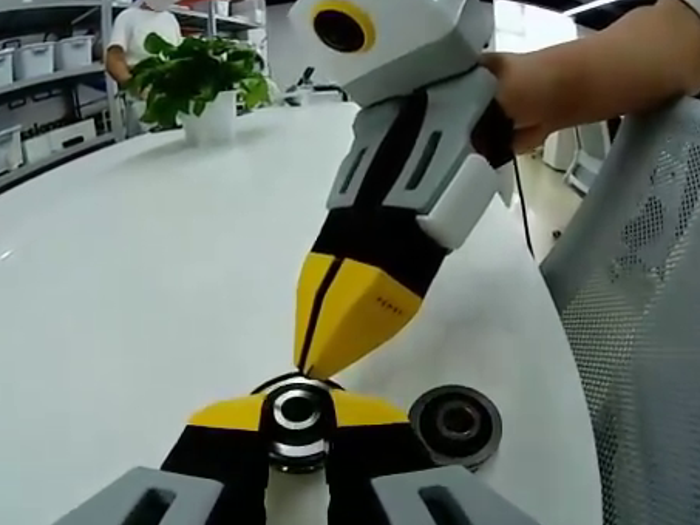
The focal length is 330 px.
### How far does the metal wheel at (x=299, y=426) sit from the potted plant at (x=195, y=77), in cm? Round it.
73

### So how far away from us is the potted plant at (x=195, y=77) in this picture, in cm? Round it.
58

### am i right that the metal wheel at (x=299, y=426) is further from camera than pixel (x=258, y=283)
no

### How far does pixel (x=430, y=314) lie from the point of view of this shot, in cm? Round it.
20

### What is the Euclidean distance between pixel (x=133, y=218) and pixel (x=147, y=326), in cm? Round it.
22

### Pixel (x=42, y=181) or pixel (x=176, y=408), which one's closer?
pixel (x=176, y=408)

